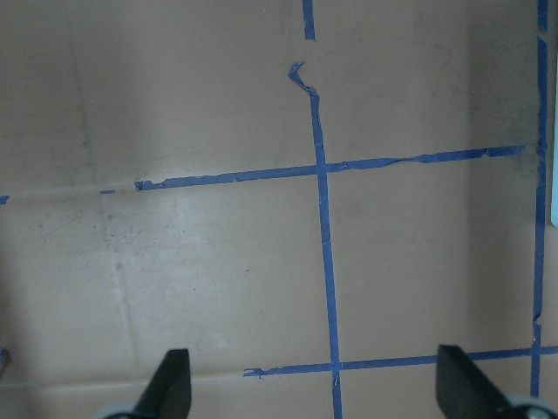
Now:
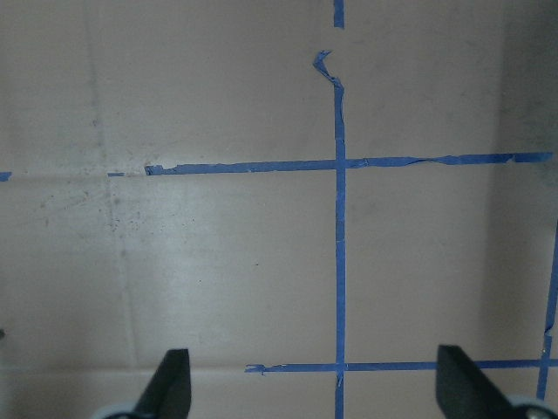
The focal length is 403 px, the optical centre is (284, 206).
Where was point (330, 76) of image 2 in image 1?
[305, 86]
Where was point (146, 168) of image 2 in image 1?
[137, 183]
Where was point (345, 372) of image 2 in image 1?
[341, 371]
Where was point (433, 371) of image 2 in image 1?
[428, 367]
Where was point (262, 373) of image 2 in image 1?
[260, 376]
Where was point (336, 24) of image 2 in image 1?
[307, 37]
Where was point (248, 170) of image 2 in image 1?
[234, 180]
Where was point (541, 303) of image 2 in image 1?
[527, 292]
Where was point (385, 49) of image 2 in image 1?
[356, 57]
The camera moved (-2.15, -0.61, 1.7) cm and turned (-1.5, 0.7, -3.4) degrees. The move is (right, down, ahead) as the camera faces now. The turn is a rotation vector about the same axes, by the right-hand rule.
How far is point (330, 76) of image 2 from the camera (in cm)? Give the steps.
Same point in image 1: (305, 86)
Lens distortion: small
With the camera's turn undone = (305, 86) rotated by (1.5, -0.7, 3.4) degrees = (308, 76)
Shift in x = 308 − 330 = -22 px
Pixels from centre = 308 − 284 = 24 px
Depth = (focal length × move right − pixels from centre × move ahead) / shift = (403 × (-2.15) − 24 × 1.7) / (-22) = (-866.45 − 40.8) / (-22) = -907.25 / (-22) = 41.2 cm
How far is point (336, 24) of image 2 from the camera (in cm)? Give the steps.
Same point in image 1: (307, 37)
Lens distortion: small
With the camera's turn undone = (307, 37) rotated by (1.5, -0.7, 3.4) degrees = (313, 26)
Shift in x = 313 − 336 = -23 px
Pixels from centre = 313 − 284 = 29 px
Depth = (focal length × move right − pixels from centre × move ahead) / shift = (403 × (-2.15) − 29 × 1.7) / (-23) = (-866.45 − 49.3) / (-23) = -915.75 / (-23) = 39.8 cm
